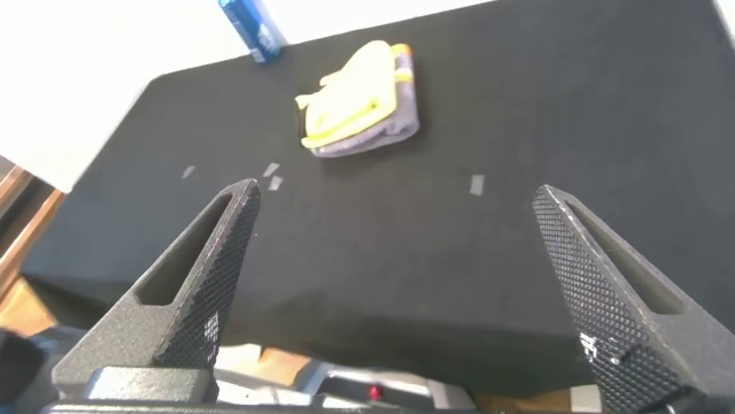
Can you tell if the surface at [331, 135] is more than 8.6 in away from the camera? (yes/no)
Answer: yes
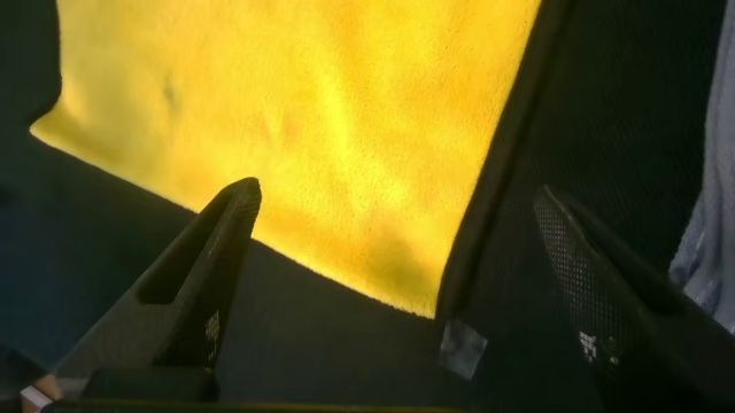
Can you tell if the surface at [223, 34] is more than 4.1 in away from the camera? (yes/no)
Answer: yes
